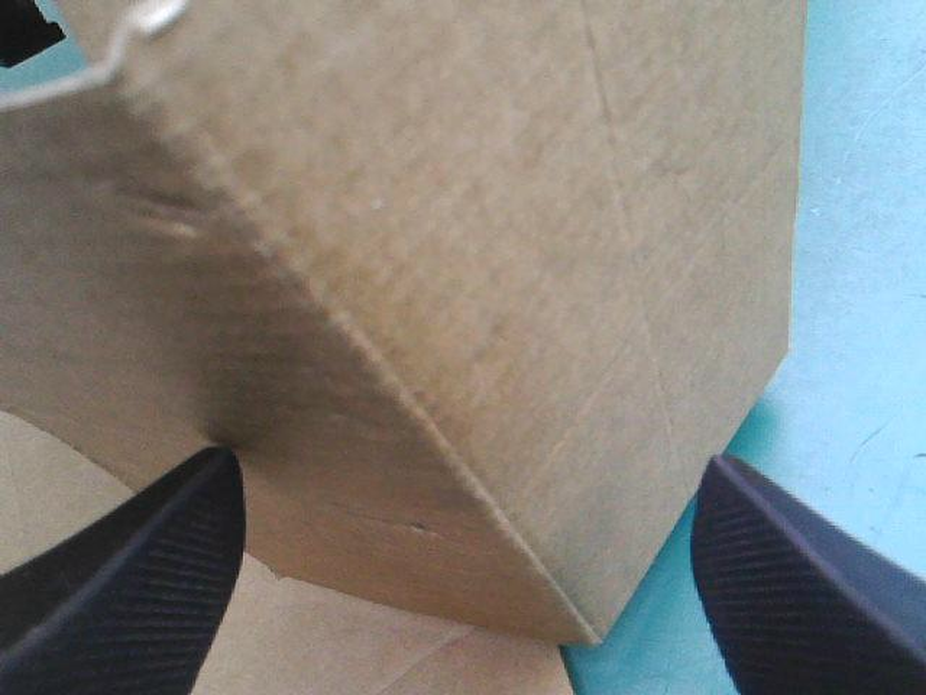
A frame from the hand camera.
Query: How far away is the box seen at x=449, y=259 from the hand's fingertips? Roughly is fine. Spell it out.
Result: five centimetres
